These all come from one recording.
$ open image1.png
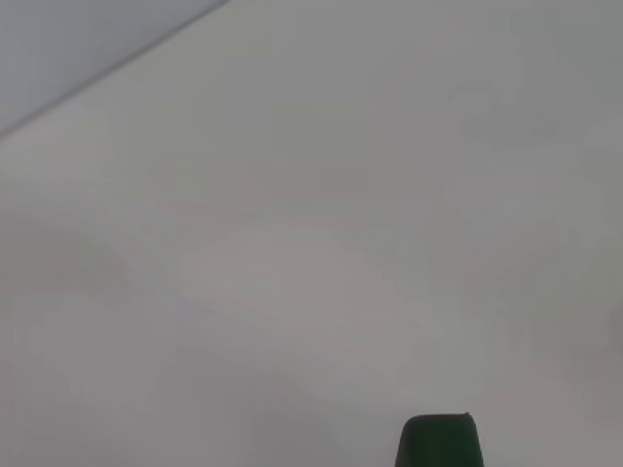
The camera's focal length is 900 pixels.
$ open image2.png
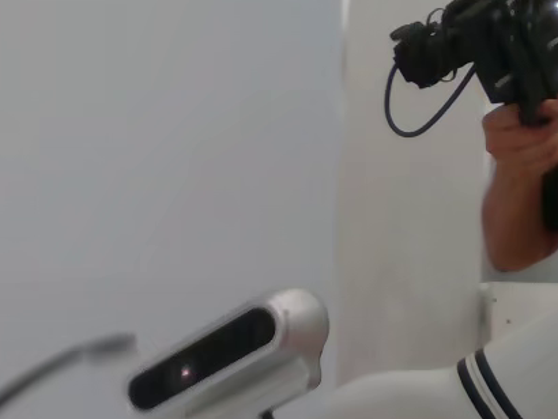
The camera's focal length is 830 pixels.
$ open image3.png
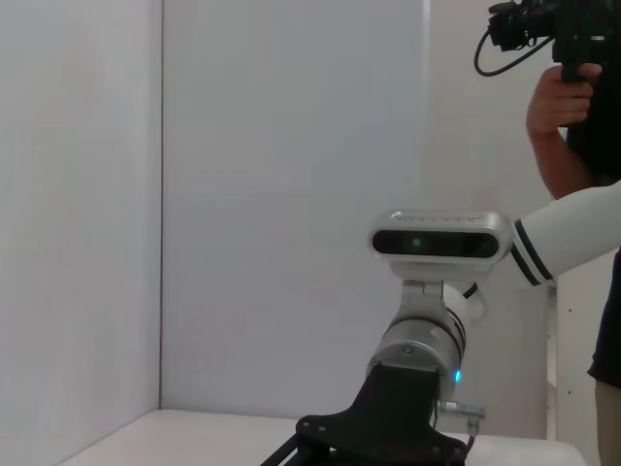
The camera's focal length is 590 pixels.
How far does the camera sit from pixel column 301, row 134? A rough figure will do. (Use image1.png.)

Around 0.43 m.

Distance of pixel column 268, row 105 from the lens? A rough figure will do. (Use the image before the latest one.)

Around 0.75 m.

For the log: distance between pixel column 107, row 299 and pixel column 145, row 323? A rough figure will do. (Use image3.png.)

Around 0.11 m.

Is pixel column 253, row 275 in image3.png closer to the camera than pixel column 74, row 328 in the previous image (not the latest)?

Nope.

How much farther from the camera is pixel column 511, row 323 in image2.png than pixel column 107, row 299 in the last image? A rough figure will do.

0.82 m.

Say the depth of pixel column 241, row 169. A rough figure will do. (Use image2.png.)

Around 0.74 m.

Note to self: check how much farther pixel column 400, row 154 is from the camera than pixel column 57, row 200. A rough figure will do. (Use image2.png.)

Around 0.79 m.

